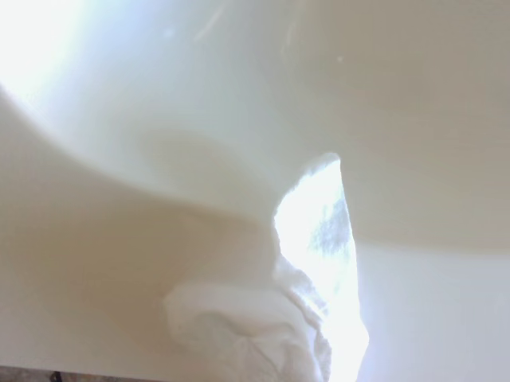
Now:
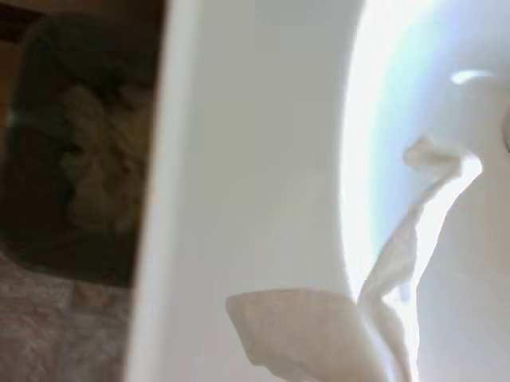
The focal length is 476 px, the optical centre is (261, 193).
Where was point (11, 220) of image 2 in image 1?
out of view
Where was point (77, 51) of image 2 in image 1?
out of view
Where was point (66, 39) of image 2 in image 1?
out of view
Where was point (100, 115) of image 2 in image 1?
out of view
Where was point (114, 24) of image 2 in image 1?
out of view
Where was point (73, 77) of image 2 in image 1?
out of view
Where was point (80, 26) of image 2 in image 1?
out of view
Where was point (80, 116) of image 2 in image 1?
out of view
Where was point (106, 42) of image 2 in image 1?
out of view
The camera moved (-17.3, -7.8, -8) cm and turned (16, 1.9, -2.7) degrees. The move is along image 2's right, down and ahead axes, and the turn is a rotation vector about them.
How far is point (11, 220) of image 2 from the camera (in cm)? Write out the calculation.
Match in image 1: out of view, so can't triangulate
Depth by eye ≈ 69.8 cm
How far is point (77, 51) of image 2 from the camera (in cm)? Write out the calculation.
Match in image 1: out of view, so can't triangulate
Depth by eye ≈ 73.9 cm
